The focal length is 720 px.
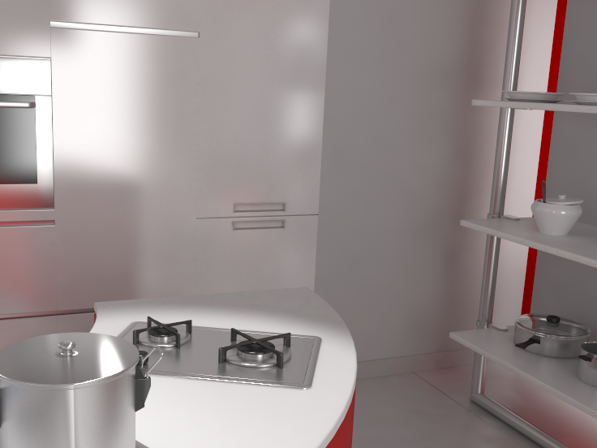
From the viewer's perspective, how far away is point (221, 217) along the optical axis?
128 inches

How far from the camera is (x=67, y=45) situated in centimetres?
283

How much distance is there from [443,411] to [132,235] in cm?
164

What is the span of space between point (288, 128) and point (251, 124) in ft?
0.59

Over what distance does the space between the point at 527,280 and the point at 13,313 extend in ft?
8.77

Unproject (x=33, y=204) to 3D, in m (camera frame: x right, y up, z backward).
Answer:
(-1.07, 0.08, -2.89)

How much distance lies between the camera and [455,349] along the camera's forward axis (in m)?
3.92

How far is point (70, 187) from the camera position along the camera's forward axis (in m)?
2.94

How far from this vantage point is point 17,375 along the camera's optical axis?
88 centimetres

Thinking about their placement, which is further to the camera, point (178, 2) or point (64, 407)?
point (178, 2)

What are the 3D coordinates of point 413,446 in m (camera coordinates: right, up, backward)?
(0.48, -0.93, -3.00)

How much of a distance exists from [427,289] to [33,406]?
307 centimetres

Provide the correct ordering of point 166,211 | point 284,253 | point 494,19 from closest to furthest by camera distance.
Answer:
point 166,211 < point 284,253 < point 494,19

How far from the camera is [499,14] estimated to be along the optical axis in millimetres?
3626

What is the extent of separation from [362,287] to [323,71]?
3.55ft

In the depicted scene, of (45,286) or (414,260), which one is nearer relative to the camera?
(45,286)

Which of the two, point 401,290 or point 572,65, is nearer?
point 572,65

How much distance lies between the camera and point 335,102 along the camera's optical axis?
335cm

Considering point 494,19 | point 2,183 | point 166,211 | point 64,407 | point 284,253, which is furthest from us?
point 494,19

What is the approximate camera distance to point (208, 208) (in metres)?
3.20

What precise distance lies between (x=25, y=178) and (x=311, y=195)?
127cm

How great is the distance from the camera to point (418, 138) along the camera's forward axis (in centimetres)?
357

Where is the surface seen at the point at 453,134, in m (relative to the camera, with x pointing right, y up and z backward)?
(0.78, 0.45, -3.65)
